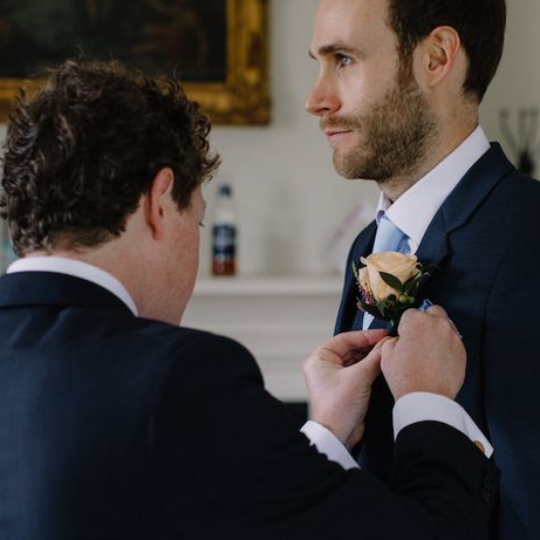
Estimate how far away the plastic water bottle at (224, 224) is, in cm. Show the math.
Opposite edges: (224, 183), (224, 277)
Actual span ≈ 29.4 cm
Apparent span = 277 - 183 = 94 px
Focal length ≈ 1160 px
Distance = focal length * actual span / apparent span = 1160 * 29.4 / 94 = 362.8 cm
